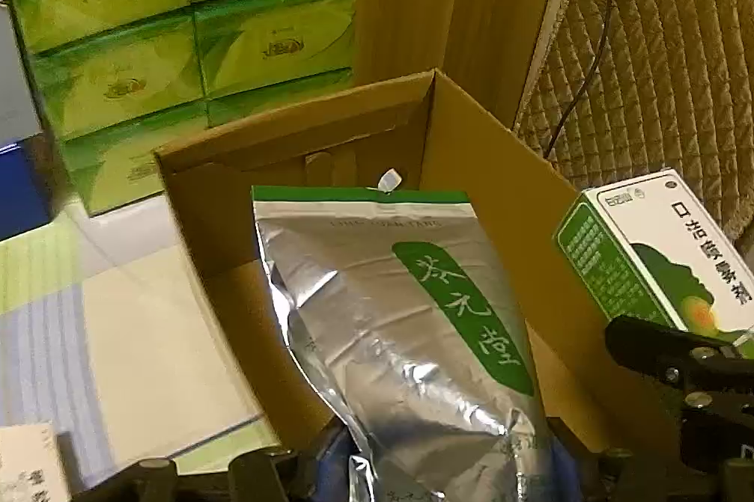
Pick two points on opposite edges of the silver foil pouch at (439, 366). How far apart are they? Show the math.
Real size ≈ 5.3 cm
Edges: (322, 398), (528, 343)
Apparent size = √((528 − 322)² + (398 − 343)²) = 213 px
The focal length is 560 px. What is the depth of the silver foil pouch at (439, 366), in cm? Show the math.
Distance from the camera = focal length × real size / apparent size = 560 × 5.3 / 213 = 13.9 cm
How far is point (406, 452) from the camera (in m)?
0.123
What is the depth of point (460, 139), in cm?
40.4
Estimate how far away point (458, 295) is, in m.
0.147
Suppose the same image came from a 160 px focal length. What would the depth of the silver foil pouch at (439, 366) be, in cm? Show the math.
Distance from the camera = focal length × real size / apparent size = 160 × 5.3 / 213 = 4.0 cm
